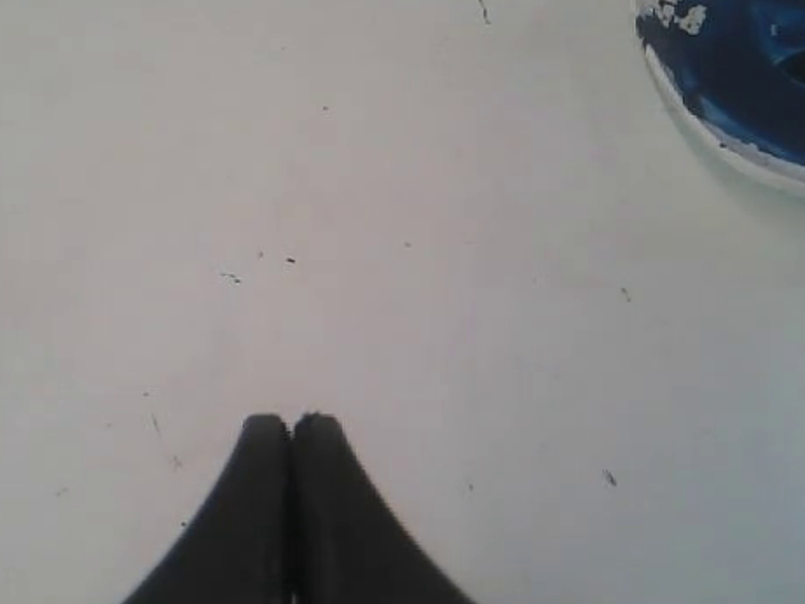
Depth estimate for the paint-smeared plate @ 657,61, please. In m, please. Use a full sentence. As far as I can tell, the paint-smeared plate @ 657,61 is 0.363 m from the camera.
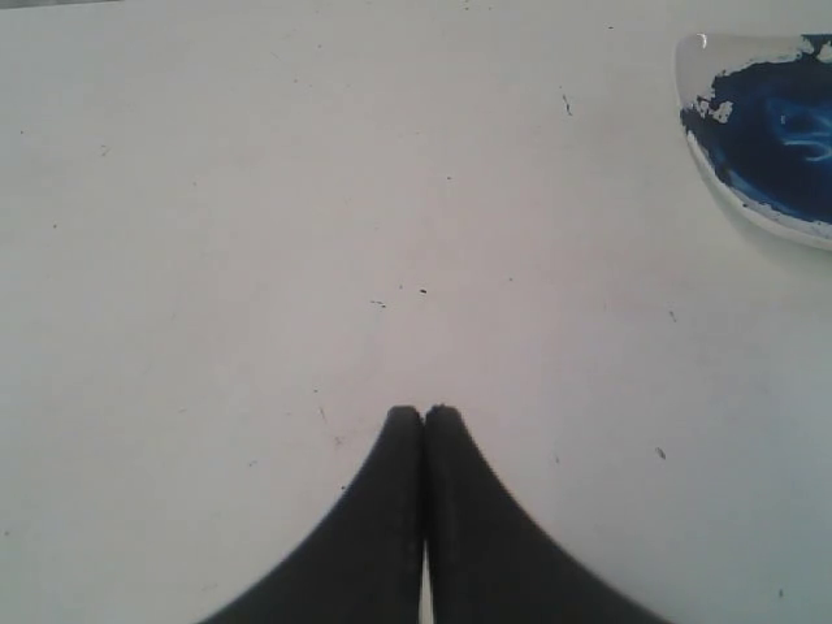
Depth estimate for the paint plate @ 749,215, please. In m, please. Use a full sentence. As far as I can tell, the paint plate @ 749,215 is 0.327 m from the camera.
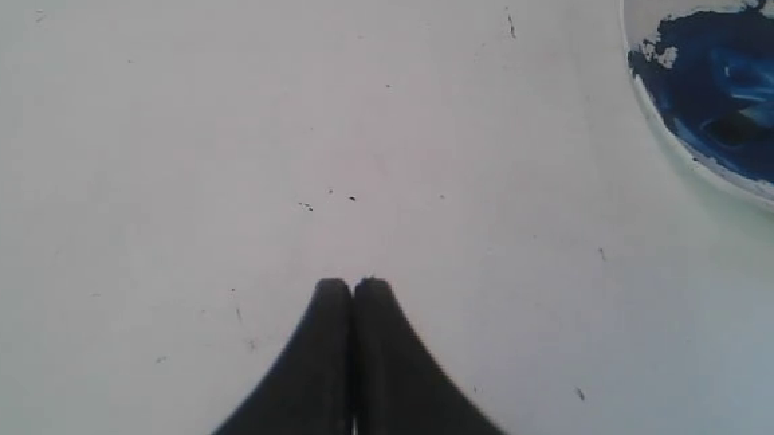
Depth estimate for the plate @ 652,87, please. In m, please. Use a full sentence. As far as I can tell, the plate @ 652,87 is 0.381 m from the camera.
